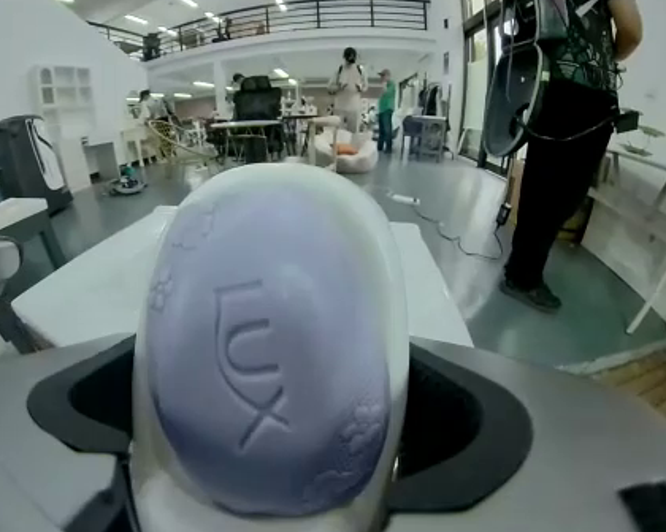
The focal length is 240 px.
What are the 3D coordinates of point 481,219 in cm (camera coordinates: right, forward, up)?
(122.6, 189.6, 33.7)

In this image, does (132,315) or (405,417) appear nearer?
(405,417)

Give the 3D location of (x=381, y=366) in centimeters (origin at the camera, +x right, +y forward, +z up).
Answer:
(1.6, 7.6, -3.1)

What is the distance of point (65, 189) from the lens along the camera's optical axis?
1.45 m

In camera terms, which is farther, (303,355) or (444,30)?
(444,30)

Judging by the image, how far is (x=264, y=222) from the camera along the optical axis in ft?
0.24

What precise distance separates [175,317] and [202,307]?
1.0cm

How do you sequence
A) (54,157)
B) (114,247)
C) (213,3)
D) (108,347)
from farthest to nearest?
(213,3) → (54,157) → (114,247) → (108,347)

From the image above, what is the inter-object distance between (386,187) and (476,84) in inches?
123.96

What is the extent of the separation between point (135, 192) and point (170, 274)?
2975 mm

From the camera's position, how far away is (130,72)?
247.3 cm

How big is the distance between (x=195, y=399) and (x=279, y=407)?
27 millimetres

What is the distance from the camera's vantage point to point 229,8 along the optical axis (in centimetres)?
315.0

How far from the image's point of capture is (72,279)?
248mm

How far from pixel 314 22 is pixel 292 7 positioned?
2.062ft

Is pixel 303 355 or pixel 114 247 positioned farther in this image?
pixel 114 247

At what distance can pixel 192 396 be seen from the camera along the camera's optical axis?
0.221 feet

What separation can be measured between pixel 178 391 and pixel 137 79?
18.492ft

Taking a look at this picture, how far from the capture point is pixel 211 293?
68mm

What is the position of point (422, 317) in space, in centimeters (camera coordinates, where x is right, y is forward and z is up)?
(10.7, 29.6, -6.2)

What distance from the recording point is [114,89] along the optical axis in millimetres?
2240

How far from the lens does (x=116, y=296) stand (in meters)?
0.26

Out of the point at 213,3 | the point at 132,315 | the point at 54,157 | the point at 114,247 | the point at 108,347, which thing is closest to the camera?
the point at 108,347
